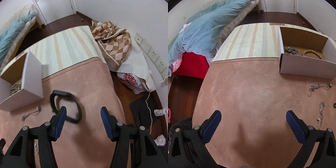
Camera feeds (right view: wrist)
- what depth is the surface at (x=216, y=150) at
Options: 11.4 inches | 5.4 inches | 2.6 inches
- 5.4 inches
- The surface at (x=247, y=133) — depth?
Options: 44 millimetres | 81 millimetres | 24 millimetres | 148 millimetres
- 148 millimetres
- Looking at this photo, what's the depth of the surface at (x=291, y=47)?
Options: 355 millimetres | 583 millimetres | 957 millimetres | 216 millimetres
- 216 millimetres
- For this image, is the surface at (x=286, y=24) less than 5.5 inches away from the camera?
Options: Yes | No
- No
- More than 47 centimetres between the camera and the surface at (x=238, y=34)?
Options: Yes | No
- No
